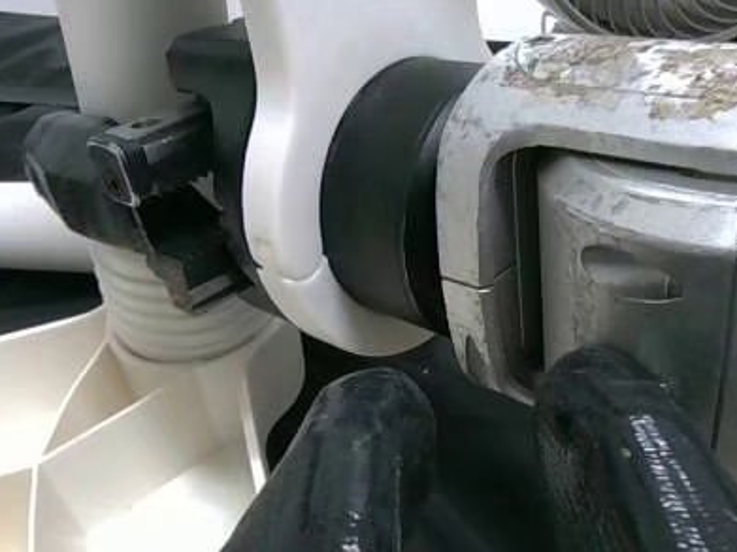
- How much depth separates pixel column 592, row 349 from pixel column 368, row 25?
[A] 0.5 inches [B] 1.1 inches
- [B] 1.1 inches
- How much depth separates pixel column 262, row 138 from pixel column 462, row 17? Measure in inches.
- 0.9 inches
- How much depth separates pixel column 336, row 144 from pixel column 213, row 387?
[A] 9.0 inches [B] 4.2 inches [C] 2.0 inches
- [B] 4.2 inches
- What's the distance from my viewpoint to pixel column 157, row 543?
[A] 5.8 inches [B] 8.3 inches
- [B] 8.3 inches
- What's the spatial distance between pixel column 462, row 17 and pixel column 157, row 543?
[A] 6.3 inches [B] 16.9 inches [C] 27.8 inches [D] 10.3 inches
- [A] 6.3 inches
